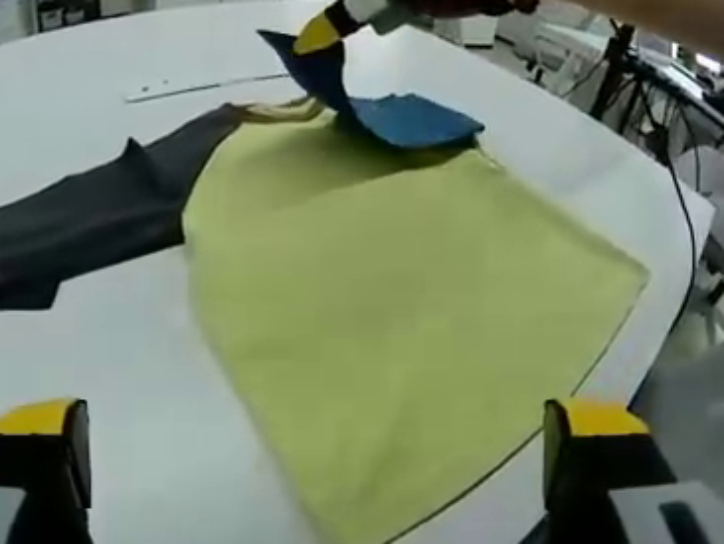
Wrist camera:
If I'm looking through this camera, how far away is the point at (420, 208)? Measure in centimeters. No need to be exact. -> 35 centimeters
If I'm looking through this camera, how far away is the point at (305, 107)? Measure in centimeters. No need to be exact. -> 46 centimeters
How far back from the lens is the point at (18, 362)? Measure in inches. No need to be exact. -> 7 inches
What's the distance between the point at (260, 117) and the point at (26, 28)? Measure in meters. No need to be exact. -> 2.16 meters
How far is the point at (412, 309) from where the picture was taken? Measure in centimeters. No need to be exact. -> 27 centimeters
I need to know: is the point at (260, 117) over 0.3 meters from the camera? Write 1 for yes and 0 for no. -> 1
